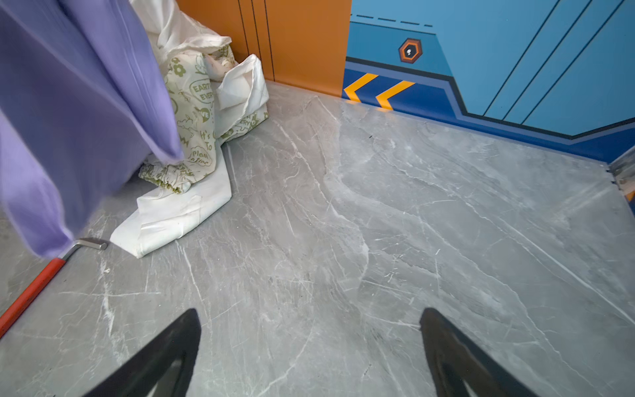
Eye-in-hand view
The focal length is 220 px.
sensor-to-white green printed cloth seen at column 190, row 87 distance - 34.9 cm
